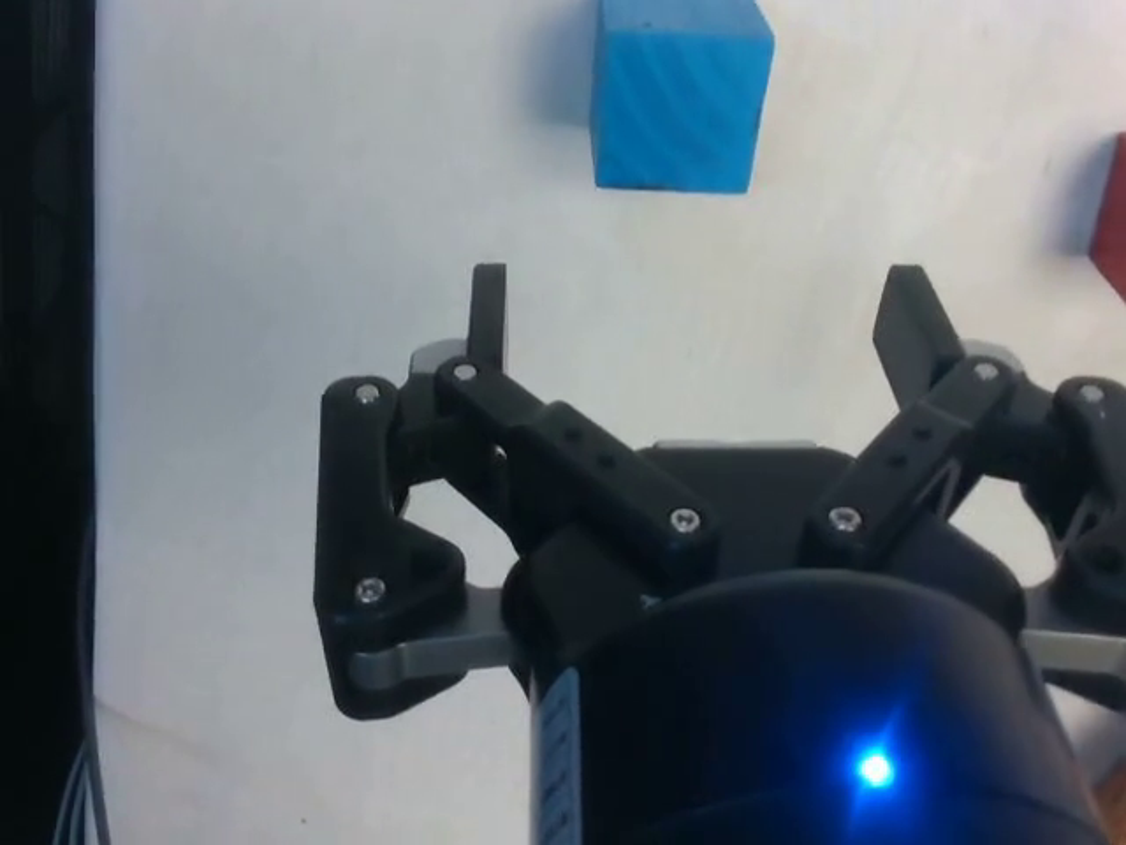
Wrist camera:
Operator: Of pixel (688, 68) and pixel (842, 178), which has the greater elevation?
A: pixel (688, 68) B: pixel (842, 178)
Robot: A
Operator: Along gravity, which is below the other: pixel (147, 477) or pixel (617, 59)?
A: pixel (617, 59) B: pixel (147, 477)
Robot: B
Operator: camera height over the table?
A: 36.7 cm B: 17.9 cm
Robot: A
